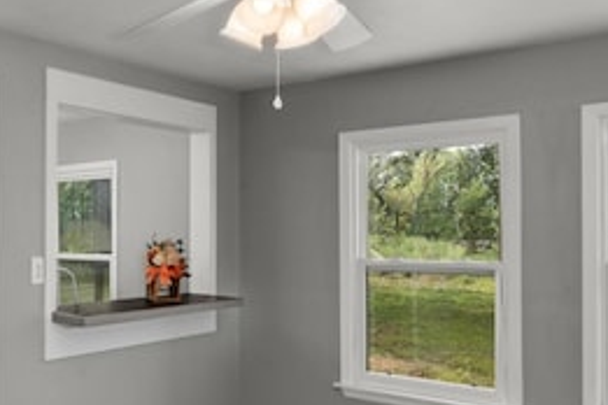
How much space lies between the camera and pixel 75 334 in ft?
10.6

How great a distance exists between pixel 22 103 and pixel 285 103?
1.73 metres

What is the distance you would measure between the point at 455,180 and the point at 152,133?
7.09 ft

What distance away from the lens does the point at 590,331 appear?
347cm

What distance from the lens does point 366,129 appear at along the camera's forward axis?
4.05 meters

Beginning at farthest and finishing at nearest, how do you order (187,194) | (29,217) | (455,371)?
(187,194)
(455,371)
(29,217)

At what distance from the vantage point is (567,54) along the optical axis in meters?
3.58

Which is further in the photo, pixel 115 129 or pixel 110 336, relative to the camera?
pixel 115 129

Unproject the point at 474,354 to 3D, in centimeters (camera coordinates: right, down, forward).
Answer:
(83, 79, 381)

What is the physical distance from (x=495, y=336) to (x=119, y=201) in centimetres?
278

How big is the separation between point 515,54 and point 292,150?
1285 mm

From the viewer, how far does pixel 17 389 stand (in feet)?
9.58

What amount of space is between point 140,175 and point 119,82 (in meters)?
1.55

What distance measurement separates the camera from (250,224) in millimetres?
4423

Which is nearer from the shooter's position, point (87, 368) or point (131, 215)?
point (87, 368)

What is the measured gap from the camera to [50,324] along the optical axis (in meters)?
3.08

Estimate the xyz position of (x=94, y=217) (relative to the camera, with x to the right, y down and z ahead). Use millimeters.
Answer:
(-1664, 119, 5336)

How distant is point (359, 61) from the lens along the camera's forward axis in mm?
3782

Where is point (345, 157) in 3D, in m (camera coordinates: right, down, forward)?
(0.20, -0.25, 4.11)

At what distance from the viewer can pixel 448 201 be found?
3.92m

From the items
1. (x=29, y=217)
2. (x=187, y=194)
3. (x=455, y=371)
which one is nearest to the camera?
(x=29, y=217)

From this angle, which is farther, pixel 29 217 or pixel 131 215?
pixel 131 215

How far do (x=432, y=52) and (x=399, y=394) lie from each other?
178 cm
